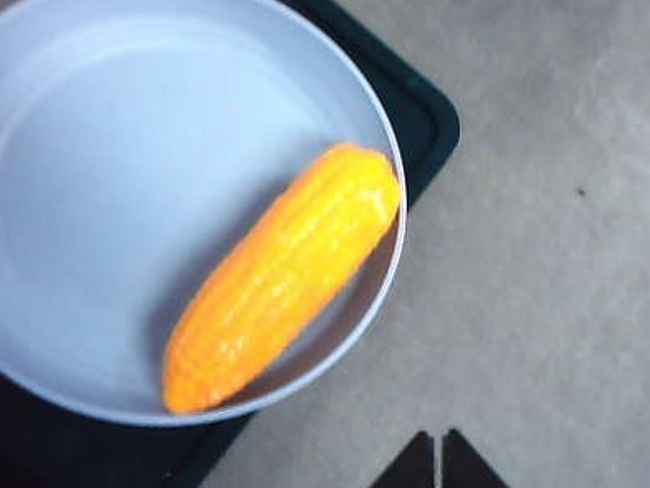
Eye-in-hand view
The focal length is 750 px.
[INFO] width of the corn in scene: 4cm
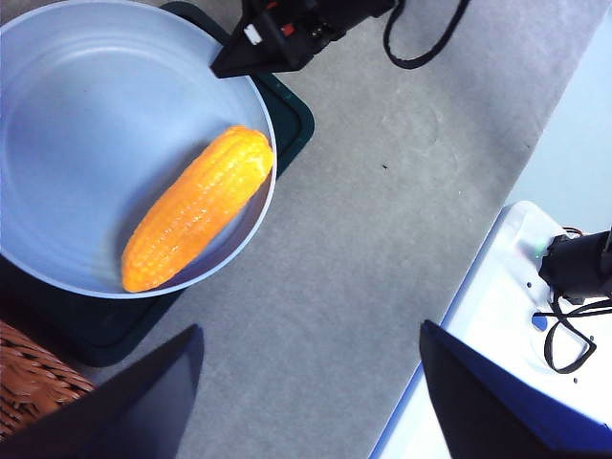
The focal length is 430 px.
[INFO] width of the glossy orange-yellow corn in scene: 5cm
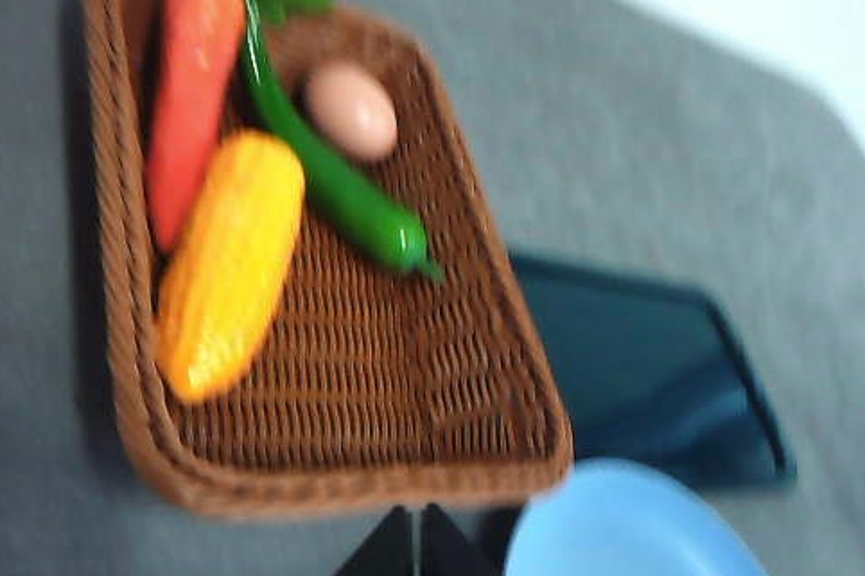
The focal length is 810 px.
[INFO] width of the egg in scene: 4cm
